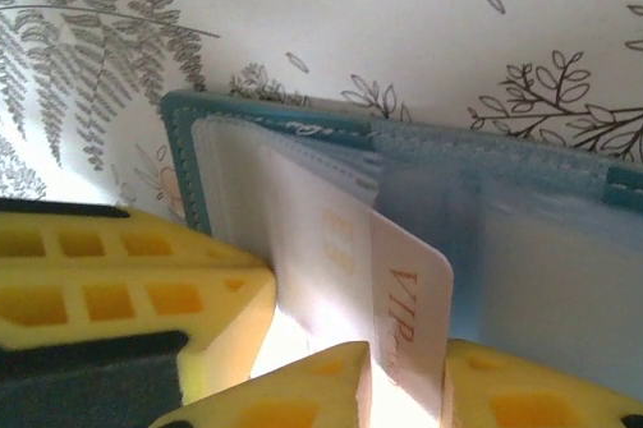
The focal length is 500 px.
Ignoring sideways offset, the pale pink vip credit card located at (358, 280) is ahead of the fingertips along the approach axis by 7 millimeters.
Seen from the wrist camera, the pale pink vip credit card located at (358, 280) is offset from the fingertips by 8 millimeters to the left.
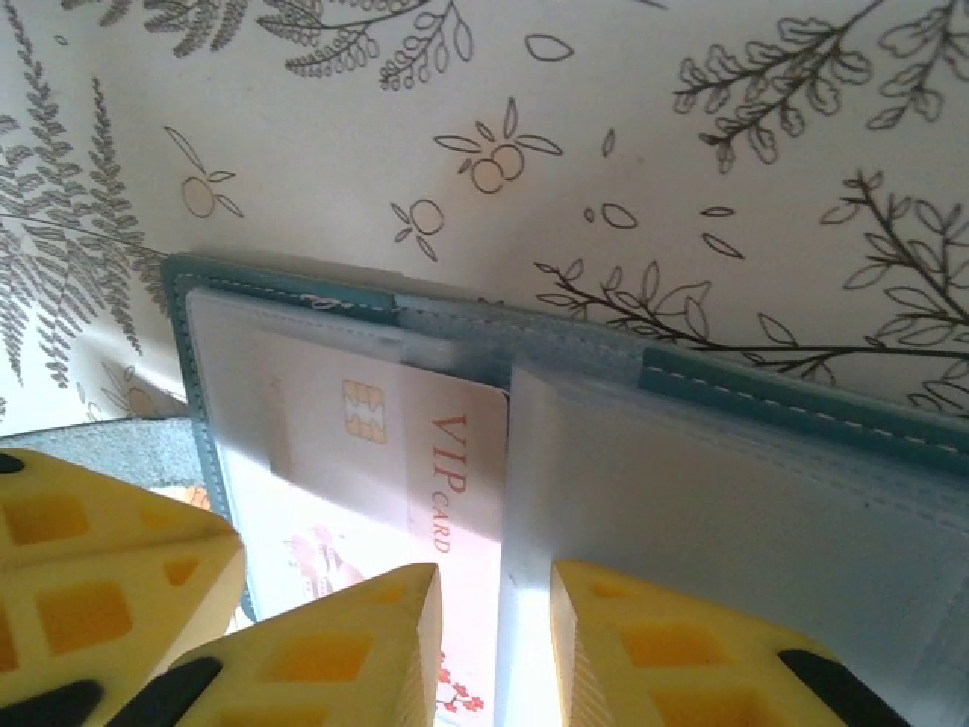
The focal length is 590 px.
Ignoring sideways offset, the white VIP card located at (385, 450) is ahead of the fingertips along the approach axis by 22 millimeters.
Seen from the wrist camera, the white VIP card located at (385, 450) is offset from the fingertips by 20 millimeters to the left.
